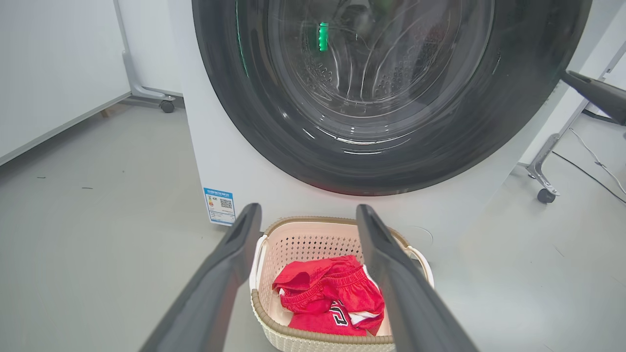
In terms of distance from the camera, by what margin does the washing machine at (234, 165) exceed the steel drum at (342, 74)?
3.3 inches.
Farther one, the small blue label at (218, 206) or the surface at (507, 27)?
The small blue label at (218, 206).
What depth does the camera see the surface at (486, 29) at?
11.2 inches.
